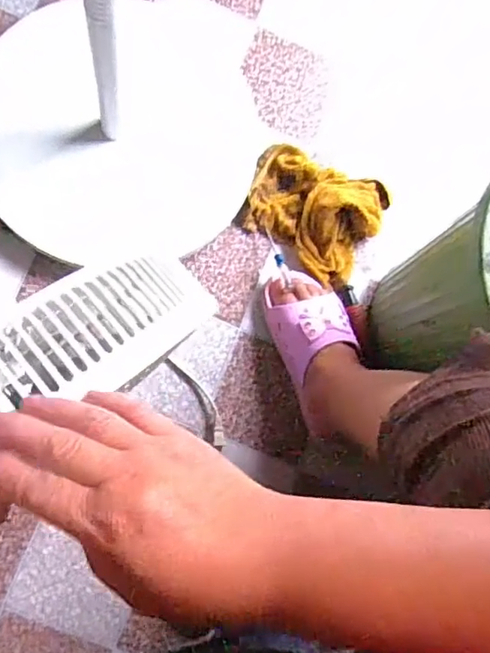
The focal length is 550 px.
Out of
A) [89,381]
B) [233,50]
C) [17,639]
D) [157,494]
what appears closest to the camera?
[157,494]

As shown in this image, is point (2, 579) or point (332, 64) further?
point (332, 64)

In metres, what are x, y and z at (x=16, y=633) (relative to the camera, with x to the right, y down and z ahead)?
(-0.271, 0.365, 0.616)

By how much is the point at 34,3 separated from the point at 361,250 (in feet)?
1.814

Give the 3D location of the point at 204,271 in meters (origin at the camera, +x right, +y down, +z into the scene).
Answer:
(-0.054, -0.072, 0.729)

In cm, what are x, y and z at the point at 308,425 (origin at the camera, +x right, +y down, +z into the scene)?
(8.3, 13.0, 71.2)

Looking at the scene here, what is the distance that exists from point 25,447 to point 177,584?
99 millimetres

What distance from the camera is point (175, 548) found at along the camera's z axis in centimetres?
23.7

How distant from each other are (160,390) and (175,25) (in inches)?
19.52

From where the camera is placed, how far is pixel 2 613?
2.021ft

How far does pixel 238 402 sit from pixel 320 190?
29.9 cm

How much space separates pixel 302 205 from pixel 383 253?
131 mm

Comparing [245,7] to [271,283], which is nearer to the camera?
[271,283]

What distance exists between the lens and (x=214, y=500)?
25.2 cm

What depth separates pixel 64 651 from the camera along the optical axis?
2.048 ft

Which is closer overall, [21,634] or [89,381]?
[89,381]

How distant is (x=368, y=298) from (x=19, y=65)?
1.770 feet

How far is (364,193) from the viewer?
743mm

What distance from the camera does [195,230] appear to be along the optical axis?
73.2 cm

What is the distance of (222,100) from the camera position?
2.488 feet

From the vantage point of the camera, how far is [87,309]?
338 mm

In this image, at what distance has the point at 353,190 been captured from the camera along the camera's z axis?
74.3cm

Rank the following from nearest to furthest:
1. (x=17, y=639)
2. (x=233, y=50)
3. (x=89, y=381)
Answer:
(x=89, y=381) → (x=17, y=639) → (x=233, y=50)
